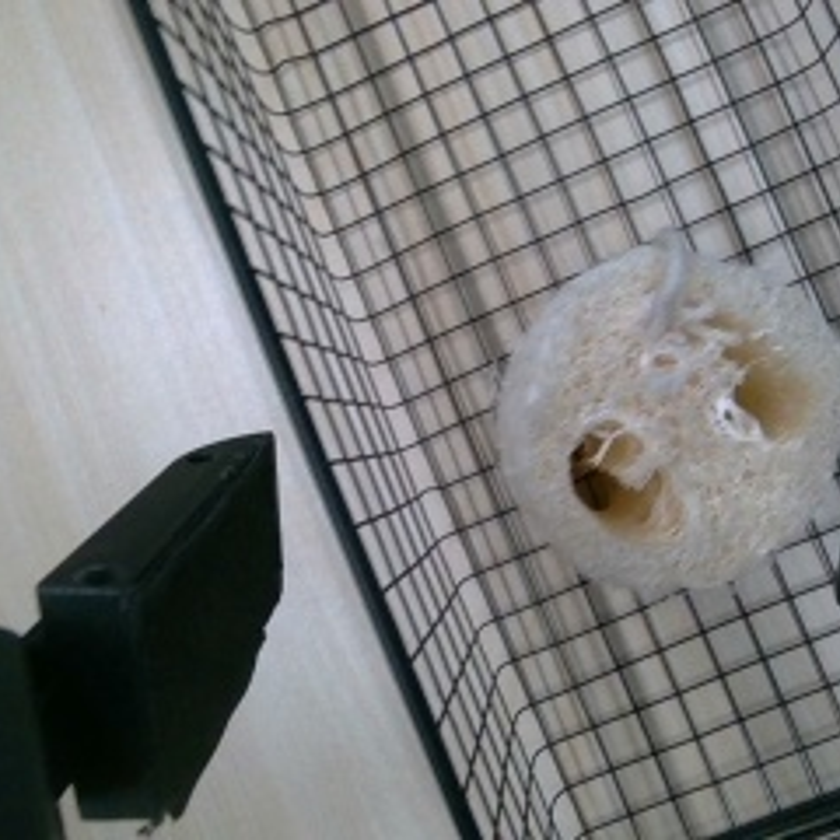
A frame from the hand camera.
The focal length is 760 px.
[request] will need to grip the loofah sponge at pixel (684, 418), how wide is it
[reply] Around 6.0 centimetres across.
